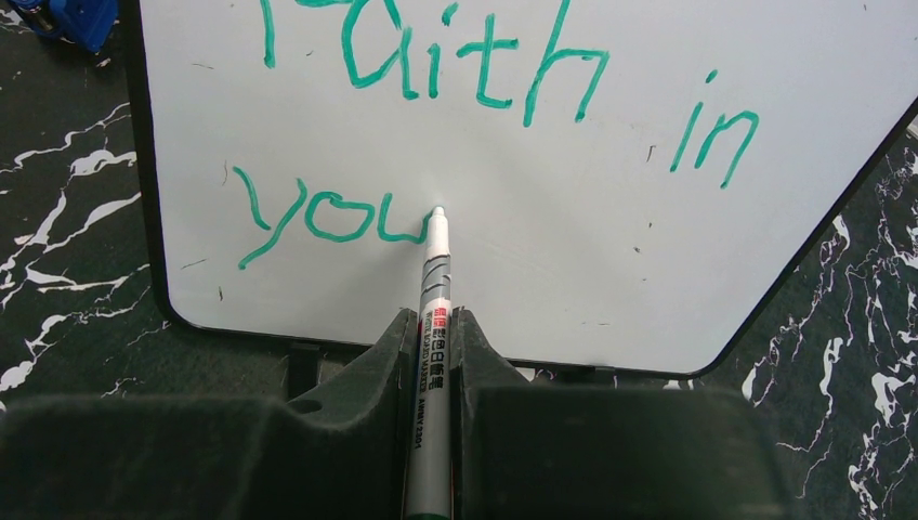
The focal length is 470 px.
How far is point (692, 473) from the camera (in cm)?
3.0
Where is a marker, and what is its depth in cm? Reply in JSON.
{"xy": [425, 465], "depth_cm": 10.1}
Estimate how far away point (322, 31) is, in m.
0.151
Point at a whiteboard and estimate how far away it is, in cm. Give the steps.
Position in the image: (639, 140)
Endpoints: (144, 186), (846, 186)
Span in the image = 846 - 144 = 702 px
Real span: about 29.4 cm
Depth = focal length * real span / span in the image = 470 * 29.4 / 702 = 19.7 cm
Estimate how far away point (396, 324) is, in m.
0.132
